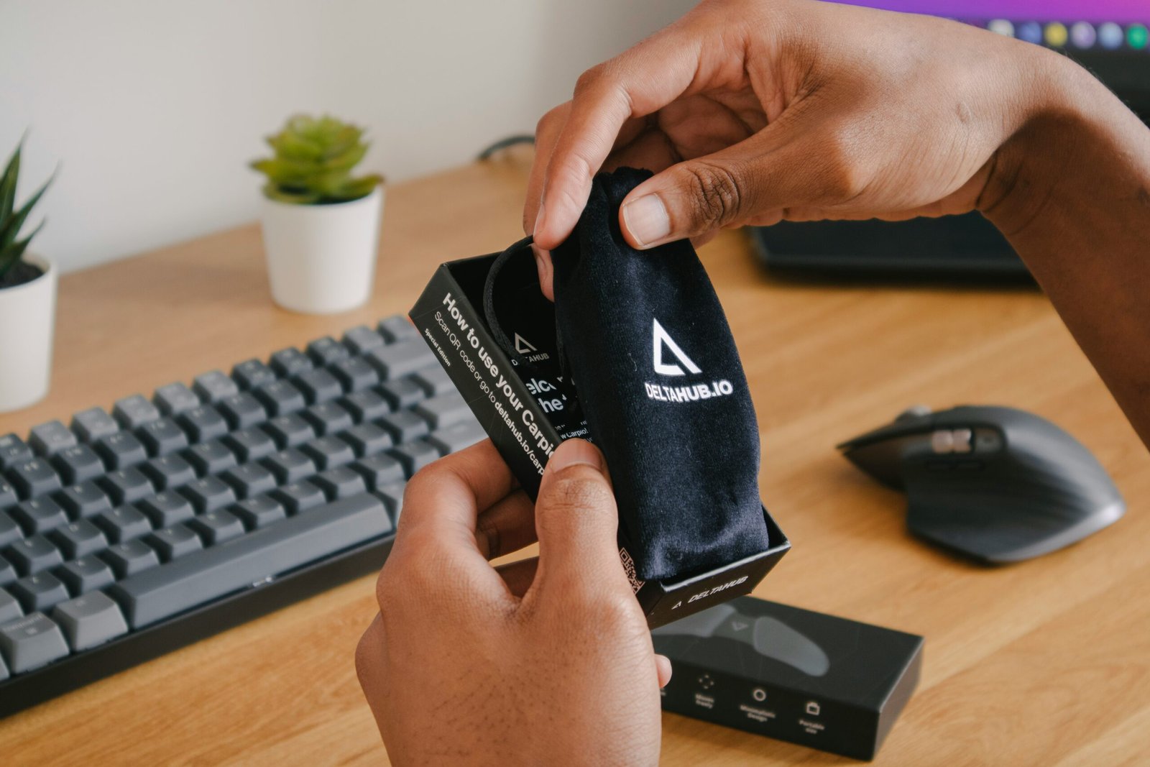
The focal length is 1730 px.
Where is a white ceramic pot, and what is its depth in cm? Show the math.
Pixel: (322, 253)
Opposite edges: (272, 291), (382, 207)
Size in pixels = √((382 - 272)² + (291 - 207)²) = 138 px
True size ≈ 6.7 cm
Distance = focal length · true size / size in pixels = 1730 · 6.7 / 138 = 84.0 cm
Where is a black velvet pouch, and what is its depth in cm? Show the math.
Pixel: (659, 389)
Opposite edges: (597, 178), (714, 565)
Size in pixels = √((714 - 597)² + (565 - 178)²) = 404 px
True size ≈ 13.0 cm
Distance = focal length · true size / size in pixels = 1730 · 13.0 / 404 = 55.7 cm
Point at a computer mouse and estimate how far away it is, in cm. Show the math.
Pixel: (990, 481)
Opposite edges: (839, 446), (1124, 511)
Size in pixels = √((1124 - 839)² + (511 - 446)²) = 292 px
True size ≈ 11.9 cm
Distance = focal length · true size / size in pixels = 1730 · 11.9 / 292 = 70.5 cm
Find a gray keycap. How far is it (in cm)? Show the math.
Pixel: (250, 559)
Opposite edges: (121, 605), (385, 511)
Size in pixels = √((385 - 121)² + (605 - 511)²) = 280 px
True size ≈ 10.4 cm
Distance = focal length · true size / size in pixels = 1730 · 10.4 / 280 = 64.3 cm
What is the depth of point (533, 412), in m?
0.568
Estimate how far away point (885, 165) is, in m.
0.642
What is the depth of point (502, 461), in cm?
60.1
